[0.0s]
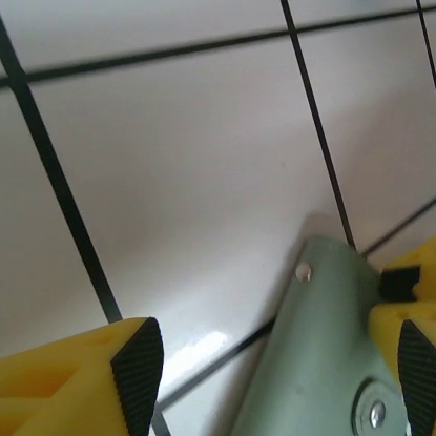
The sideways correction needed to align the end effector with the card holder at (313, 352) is 1.2 centimetres to the right.
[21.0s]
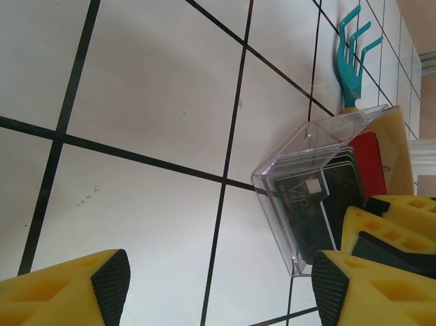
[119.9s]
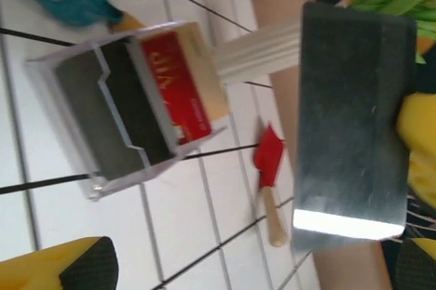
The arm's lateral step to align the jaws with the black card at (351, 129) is 3.4 centimetres to the right.
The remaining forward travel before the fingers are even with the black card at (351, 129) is 4.9 centimetres.
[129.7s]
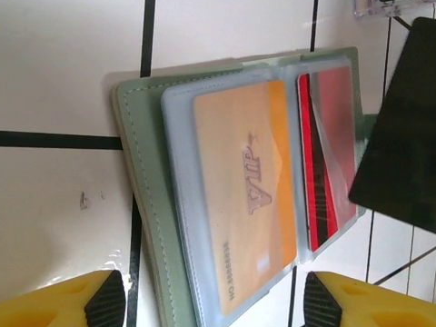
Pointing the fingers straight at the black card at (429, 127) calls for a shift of 9.0 centimetres to the right and 1.7 centimetres up.
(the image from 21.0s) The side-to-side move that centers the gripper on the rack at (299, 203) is 6.0 centimetres to the right.
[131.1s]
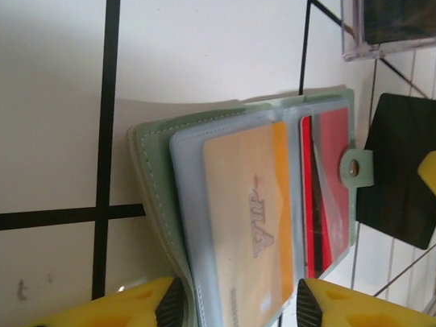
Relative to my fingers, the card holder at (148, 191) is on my left.
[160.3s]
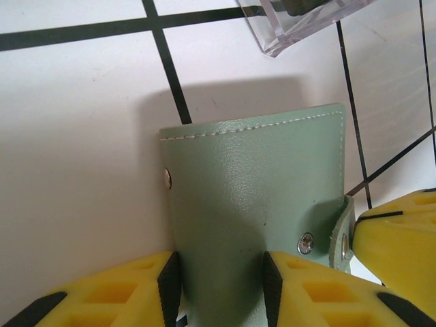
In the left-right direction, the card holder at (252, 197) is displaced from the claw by 1.0 centimetres to the right.
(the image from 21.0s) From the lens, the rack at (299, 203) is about 19.9 centimetres away.
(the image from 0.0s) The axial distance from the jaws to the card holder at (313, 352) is 3.4 centimetres.
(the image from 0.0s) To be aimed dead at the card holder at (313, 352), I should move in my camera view down.
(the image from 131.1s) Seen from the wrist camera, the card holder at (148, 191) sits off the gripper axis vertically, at 2.8 centimetres up.
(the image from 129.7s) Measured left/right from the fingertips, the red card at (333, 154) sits 6.3 centimetres to the right.
